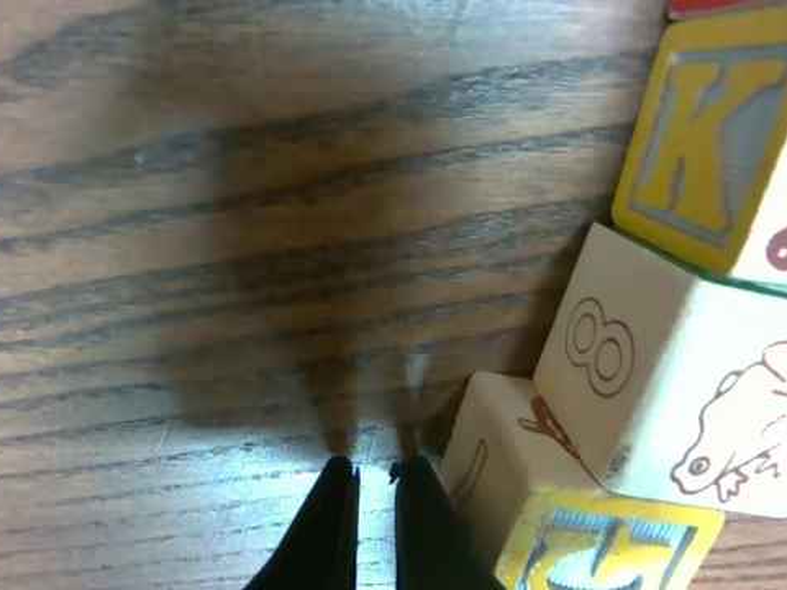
The block at pixel (710, 376): lateral and vertical shift needed to align the TCP? Reply in plain English.
Answer: The horizontal and vertical correction to target the block at pixel (710, 376) is 41 mm to the right and 36 mm up.
Need depth of the block at pixel (710, 376) from the camera. Reply in plain English.
Answer: The camera sees the block at pixel (710, 376) at a depth of 63 mm.
